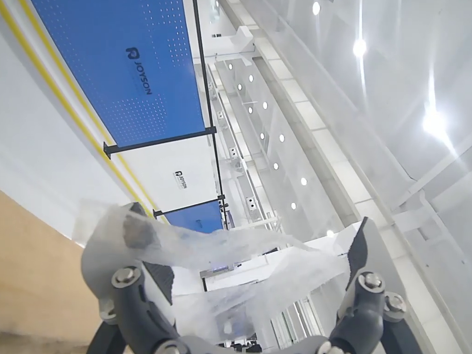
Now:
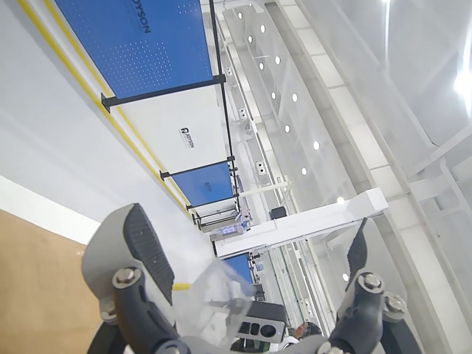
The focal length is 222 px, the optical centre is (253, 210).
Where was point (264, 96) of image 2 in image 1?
[253, 137]
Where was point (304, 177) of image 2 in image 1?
[294, 211]
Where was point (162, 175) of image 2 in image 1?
[155, 213]
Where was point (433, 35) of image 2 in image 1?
[402, 83]
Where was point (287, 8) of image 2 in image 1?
[272, 62]
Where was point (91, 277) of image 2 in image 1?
on the gripper
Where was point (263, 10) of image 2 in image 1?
[251, 63]
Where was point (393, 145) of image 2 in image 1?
[374, 180]
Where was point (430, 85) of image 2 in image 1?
[402, 127]
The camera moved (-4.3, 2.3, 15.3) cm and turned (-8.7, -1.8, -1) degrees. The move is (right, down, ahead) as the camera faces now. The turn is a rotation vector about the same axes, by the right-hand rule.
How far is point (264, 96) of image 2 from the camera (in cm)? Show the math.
Same point in image 1: (253, 137)
Lens distortion: small
With the camera's turn undone = (253, 137) rotated by (8.7, 1.8, 1) degrees = (262, 97)
Disparity in x = 262 - 264 = -2 px, too small to triangulate
Depth ≈ 821.5 cm
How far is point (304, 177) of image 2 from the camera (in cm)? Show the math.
Same point in image 1: (294, 211)
Lens distortion: small
With the camera's turn undone = (294, 211) rotated by (8.7, 1.8, 1) degrees = (302, 178)
Disparity in x = 302 - 304 = -2 px, too small to triangulate
Depth ≈ 753.1 cm
